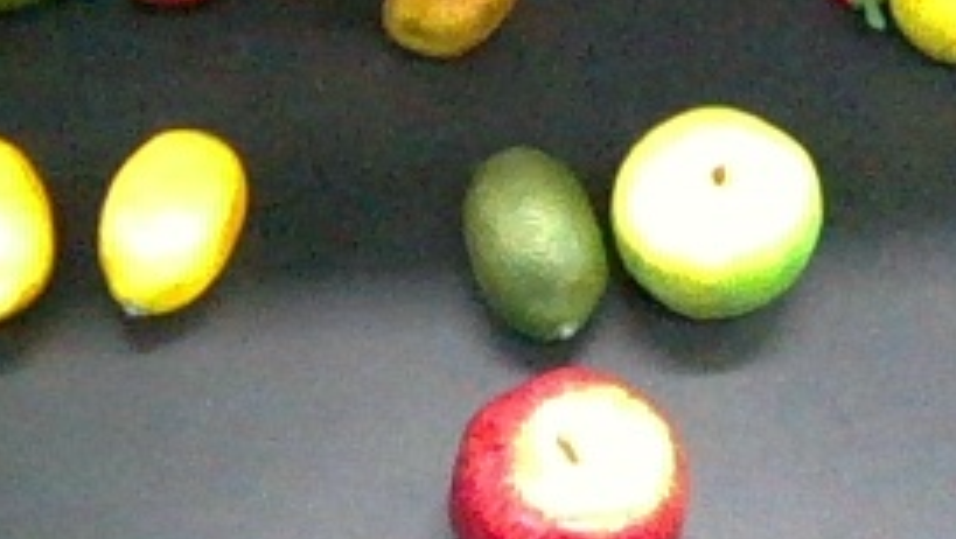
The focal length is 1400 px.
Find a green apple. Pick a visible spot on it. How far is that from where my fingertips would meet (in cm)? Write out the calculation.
Where the fingertips would meet: pixel (540, 459), depth ≈ 10.0 cm
Green apple: pixel (716, 197), depth ≈ 54.9 cm
Forward = object depth - fingertip depth = 54.9 - 10.0 = 44.9 cm
Right of the fingertips ≈ 10.4 cm
Down from the fingertips ≈ -0.2 cm
Distance = √(forward² + right² + down²) = √(44.9² + 10.4² + (-0.2)²) = 46.1 cm
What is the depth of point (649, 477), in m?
0.47
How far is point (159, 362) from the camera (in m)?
0.57
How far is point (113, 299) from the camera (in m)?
0.60
